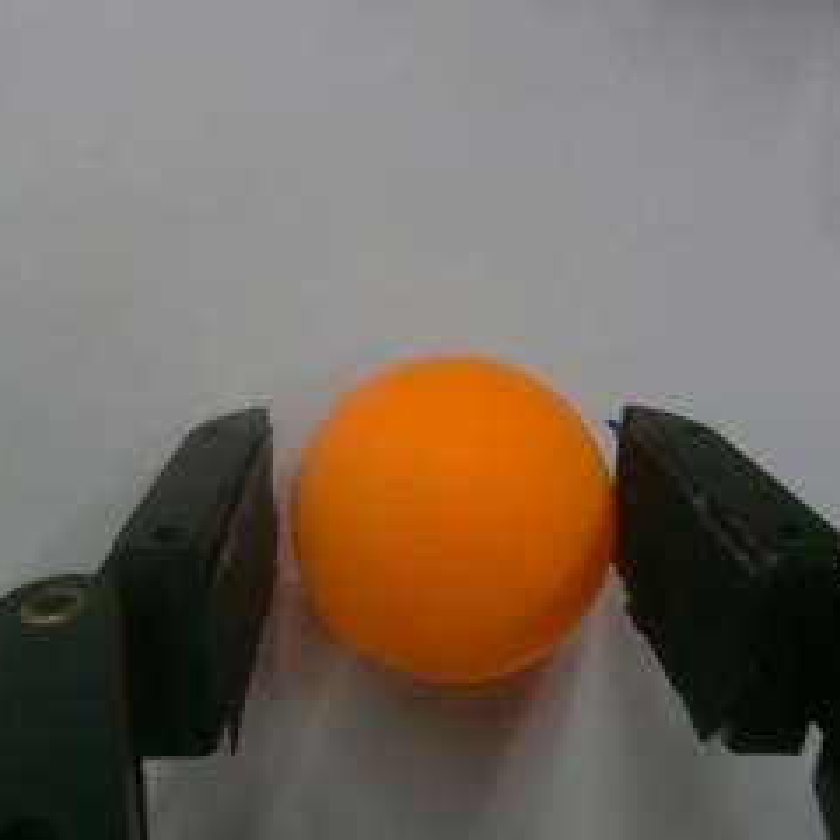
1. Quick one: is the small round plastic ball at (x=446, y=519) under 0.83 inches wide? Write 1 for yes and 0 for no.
0
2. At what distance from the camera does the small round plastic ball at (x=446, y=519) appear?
It's roughly 0.075 meters from the lens.
